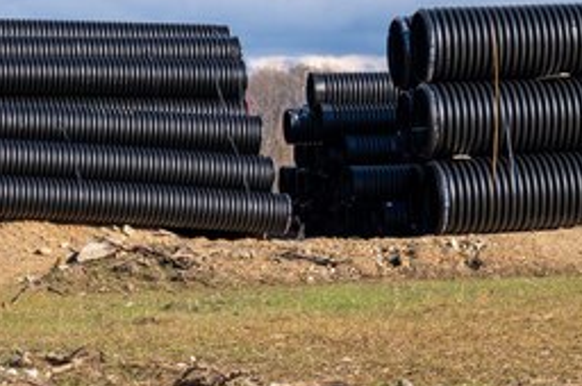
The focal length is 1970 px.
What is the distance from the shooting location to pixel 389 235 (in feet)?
103

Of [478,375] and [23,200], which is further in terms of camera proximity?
[23,200]

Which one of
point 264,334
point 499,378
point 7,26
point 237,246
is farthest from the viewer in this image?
point 7,26

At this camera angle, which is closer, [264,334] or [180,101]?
[264,334]

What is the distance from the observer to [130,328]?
1669 cm

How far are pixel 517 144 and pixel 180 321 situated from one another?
10.4m

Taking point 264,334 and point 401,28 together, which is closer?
point 264,334

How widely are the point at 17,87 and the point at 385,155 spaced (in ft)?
28.0

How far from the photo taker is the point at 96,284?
74.2 feet

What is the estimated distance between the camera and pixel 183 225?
93.9 feet

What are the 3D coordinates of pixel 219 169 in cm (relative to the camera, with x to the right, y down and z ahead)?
(-106, -35, 2917)

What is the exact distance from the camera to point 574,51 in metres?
26.6

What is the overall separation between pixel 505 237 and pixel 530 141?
1.84m

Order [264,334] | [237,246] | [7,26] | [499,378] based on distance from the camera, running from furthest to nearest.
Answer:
[7,26], [237,246], [264,334], [499,378]

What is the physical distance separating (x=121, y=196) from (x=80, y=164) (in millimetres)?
743

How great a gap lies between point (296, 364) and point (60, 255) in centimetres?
1322

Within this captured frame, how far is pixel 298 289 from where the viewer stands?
21852 millimetres

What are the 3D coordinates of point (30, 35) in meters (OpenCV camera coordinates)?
(-3.87, -2.35, 29.32)

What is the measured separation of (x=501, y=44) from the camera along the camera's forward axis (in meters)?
26.5

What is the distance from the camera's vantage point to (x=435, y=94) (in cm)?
2642

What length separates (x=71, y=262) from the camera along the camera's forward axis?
24.6 m

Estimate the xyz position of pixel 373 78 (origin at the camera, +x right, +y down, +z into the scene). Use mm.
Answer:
(1613, -2231, 38234)

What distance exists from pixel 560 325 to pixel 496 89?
1120 centimetres
